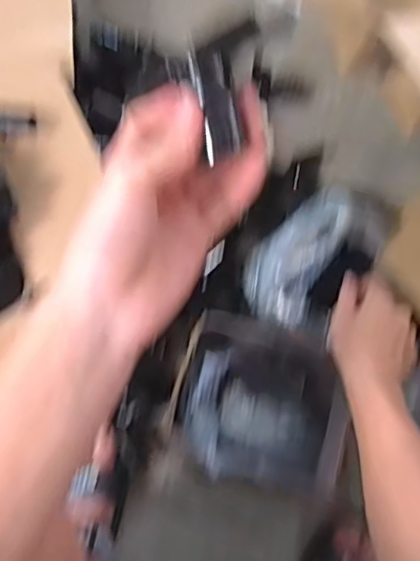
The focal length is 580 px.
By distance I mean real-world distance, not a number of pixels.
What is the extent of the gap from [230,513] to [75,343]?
54.3 cm

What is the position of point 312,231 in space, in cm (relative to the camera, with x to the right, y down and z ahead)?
(13.3, -6.6, 75.1)

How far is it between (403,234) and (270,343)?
213 millimetres

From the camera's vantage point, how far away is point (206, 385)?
0.711 meters

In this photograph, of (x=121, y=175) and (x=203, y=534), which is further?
(x=203, y=534)

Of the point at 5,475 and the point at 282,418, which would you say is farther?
the point at 282,418

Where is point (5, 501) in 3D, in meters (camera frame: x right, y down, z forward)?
(-0.099, 0.104, 0.297)

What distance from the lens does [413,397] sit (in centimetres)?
75.9

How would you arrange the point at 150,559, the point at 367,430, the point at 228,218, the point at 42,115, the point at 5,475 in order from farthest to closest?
the point at 150,559, the point at 42,115, the point at 367,430, the point at 228,218, the point at 5,475

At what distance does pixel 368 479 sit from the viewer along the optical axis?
1.710 feet

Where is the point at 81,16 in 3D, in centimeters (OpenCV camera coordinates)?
(-21.1, -43.2, 88.4)

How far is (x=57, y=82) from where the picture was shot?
709mm

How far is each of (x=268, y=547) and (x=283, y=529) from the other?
2.8 cm

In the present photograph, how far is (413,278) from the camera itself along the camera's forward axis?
690 millimetres

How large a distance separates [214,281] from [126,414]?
0.658 ft

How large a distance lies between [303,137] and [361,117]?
4.18 inches

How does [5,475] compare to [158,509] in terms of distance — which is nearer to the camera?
[5,475]

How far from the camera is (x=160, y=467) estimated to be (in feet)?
2.576

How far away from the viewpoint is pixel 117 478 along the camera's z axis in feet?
2.474

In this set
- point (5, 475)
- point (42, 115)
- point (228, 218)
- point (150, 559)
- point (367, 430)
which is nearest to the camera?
point (5, 475)

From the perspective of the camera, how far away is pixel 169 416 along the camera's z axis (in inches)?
28.58

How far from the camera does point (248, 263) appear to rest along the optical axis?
792 millimetres

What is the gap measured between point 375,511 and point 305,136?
1.788 ft
